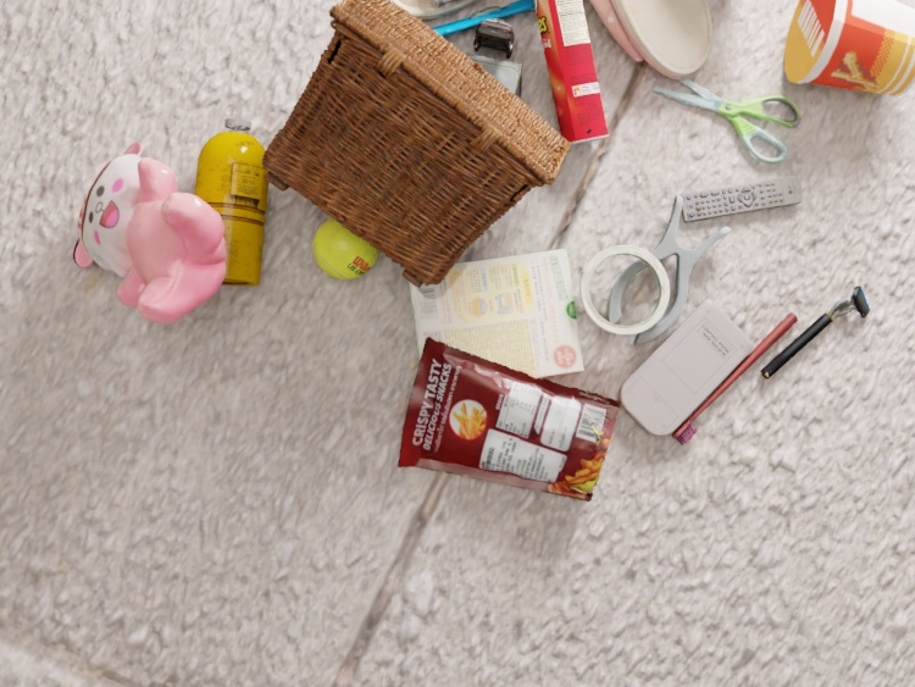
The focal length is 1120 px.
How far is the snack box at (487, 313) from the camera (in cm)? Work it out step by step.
Opposite edges: (412, 313), (576, 313)
True span parallel to the image plane ≈ 17.1 cm
Span in pixels = 576 - 412 = 164 px
Depth = focal length · true span / span in pixels = 1120 · 17.1 / 164 = 116.8 cm
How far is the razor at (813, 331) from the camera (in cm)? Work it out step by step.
Opposite edges: (764, 377), (866, 295)
True span parallel to the image plane ≈ 14.3 cm
Span in pixels = √((866 - 764)² + (377 - 295)²) = 131 px
Depth = focal length · true span / span in pixels = 1120 · 14.3 / 131 = 122.3 cm
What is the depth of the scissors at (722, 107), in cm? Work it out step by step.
Opposite edges: (658, 86), (775, 164)
True span parallel to the image plane ≈ 15.6 cm
Span in pixels = √((775 - 658)² + (164 - 86)²) = 141 px
Depth = focal length · true span / span in pixels = 1120 · 15.6 / 141 = 123.9 cm
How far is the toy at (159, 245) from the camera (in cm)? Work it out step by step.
Opposite edges: (90, 186), (214, 293)
True span parallel to the image plane ≈ 15.6 cm
Span in pixels = √((214 - 90)² + (293 - 186)²) = 164 px
Depth = focal length · true span / span in pixels = 1120 · 15.6 / 164 = 106.5 cm
